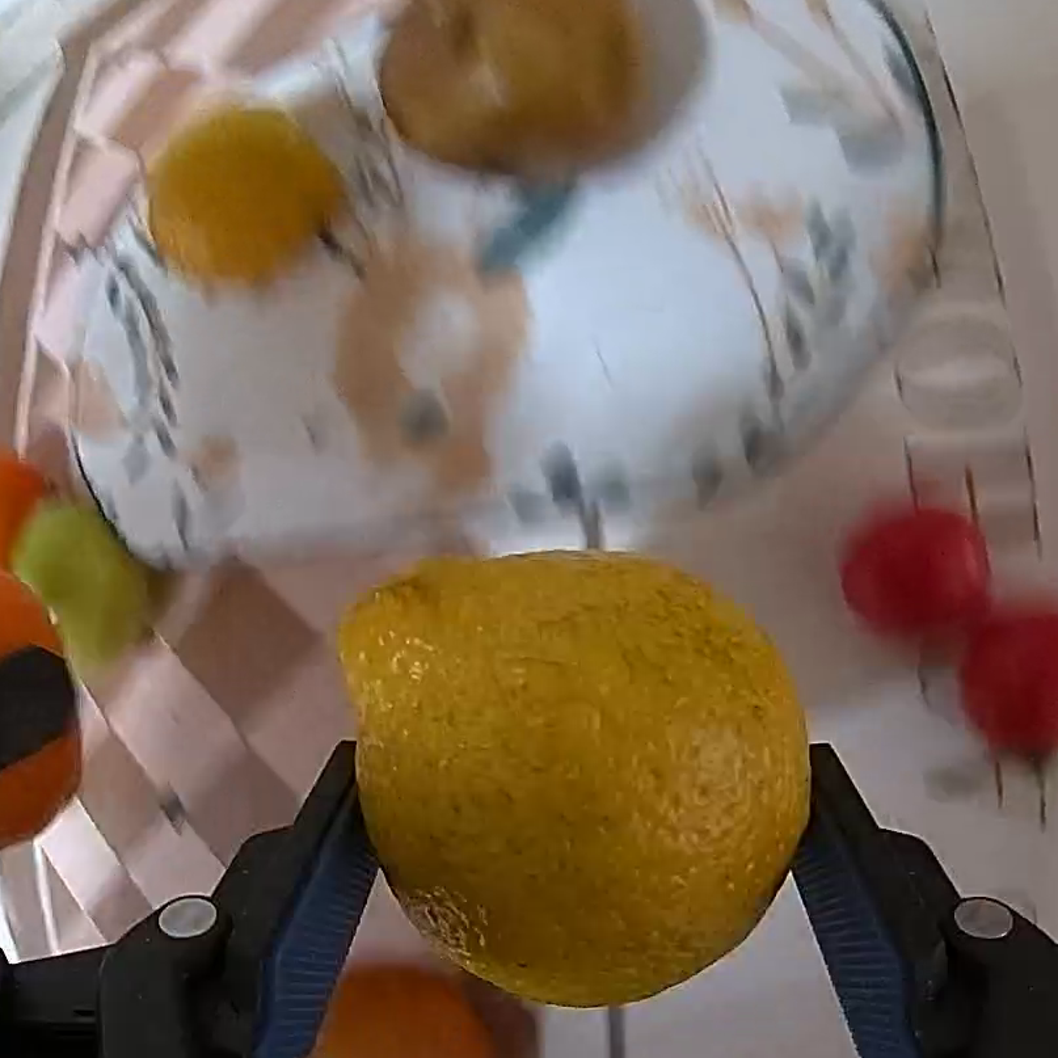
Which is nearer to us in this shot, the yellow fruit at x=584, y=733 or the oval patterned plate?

the yellow fruit

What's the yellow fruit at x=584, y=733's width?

5.5 cm

